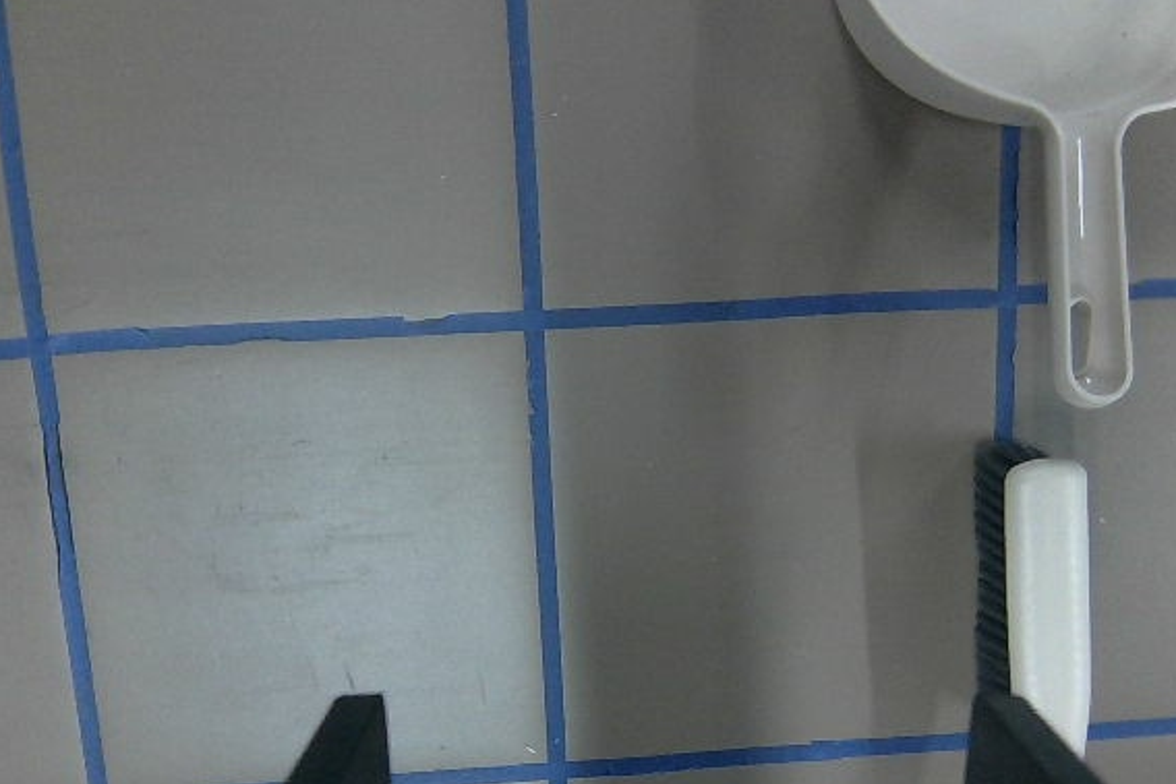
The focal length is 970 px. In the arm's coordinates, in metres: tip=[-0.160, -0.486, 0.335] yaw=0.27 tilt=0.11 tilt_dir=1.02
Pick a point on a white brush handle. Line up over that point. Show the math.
White brush handle: at (1048, 571)
Where the gripper would land: (593, 476)
Error right in the image ≈ 0.209 m
Error up in the image ≈ -0.042 m
Image right, in the arm's axes = (cos(yaw), sin(yaw)) = (cos(0.27), sin(0.27)) = (0.964, 0.267)
Image up, in the arm's axes = (-sin(yaw), cos(yaw)) = (-0.267, 0.964)
Move = error right * image right + error up * image up = 0.209 * (0.964, 0.267) + (-0.042) * (-0.267, 0.964) = (0.213, 0.015) m
Goal = tip + move = (-0.160, -0.486) + (0.213, 0.015) = (0.053, -0.471) m
Length of the move = sqrt(0.213^2 + 0.015^2) = 0.214 m
Lined up before moving (within 0.02 m)? 0.214 >= 0.02, so no
